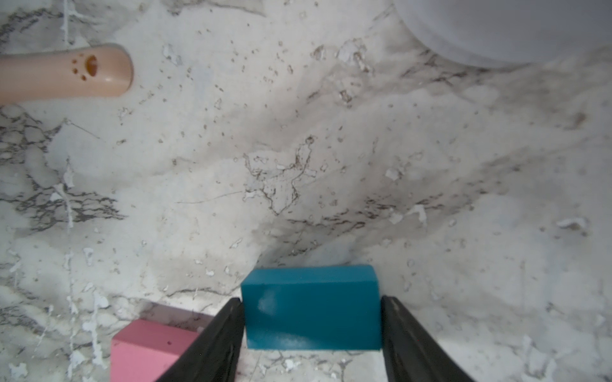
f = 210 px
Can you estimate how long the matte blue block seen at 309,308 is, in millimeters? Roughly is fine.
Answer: I'd say 57 mm.
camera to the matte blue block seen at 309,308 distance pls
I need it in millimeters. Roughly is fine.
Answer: 90 mm from the camera.
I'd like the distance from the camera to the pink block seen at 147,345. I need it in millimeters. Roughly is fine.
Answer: About 105 mm from the camera.
